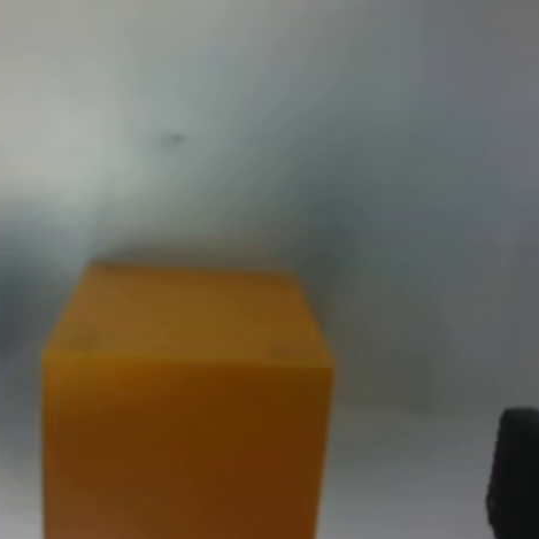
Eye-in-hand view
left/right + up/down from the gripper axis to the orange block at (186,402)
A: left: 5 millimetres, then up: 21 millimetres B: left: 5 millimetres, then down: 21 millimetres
A
